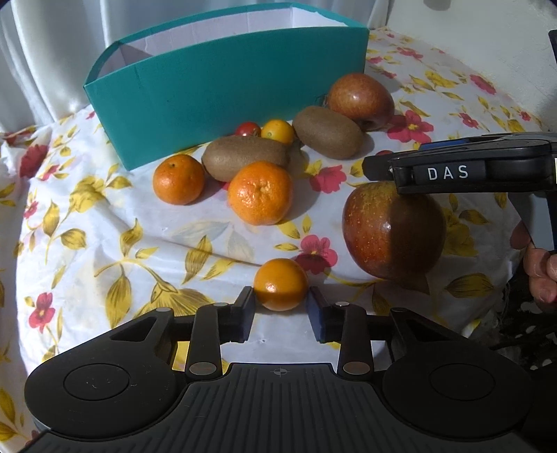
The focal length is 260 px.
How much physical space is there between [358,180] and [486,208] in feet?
0.475

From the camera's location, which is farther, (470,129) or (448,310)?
(470,129)

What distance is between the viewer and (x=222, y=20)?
29.7cm

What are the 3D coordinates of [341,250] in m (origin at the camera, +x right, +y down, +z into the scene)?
(0.045, 0.015, 0.185)

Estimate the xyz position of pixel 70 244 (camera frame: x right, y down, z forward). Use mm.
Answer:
(-202, 14, 193)

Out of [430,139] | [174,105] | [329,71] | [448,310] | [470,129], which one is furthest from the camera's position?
[470,129]

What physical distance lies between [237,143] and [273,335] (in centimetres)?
14.7

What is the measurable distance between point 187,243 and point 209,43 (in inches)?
6.52

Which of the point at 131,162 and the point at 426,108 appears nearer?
the point at 131,162

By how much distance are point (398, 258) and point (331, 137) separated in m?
0.127

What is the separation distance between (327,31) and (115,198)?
261 mm

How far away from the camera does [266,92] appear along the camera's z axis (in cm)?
23.1

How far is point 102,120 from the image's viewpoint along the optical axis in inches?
7.18

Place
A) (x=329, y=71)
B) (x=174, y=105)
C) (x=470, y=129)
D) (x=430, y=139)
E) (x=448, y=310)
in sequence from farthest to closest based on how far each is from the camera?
(x=470, y=129)
(x=430, y=139)
(x=329, y=71)
(x=174, y=105)
(x=448, y=310)

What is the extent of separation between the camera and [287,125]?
227 millimetres

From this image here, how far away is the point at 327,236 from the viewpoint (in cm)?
19.1

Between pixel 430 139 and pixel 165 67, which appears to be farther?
pixel 430 139

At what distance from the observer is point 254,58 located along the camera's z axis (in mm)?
194

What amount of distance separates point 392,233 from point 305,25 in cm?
36.8

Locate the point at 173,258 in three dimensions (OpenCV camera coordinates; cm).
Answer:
(-7.6, 2.1, 17.8)

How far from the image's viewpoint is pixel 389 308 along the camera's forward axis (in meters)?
0.158

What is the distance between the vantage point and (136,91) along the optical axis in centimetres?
17.7

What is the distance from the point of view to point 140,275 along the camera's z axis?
0.177 meters
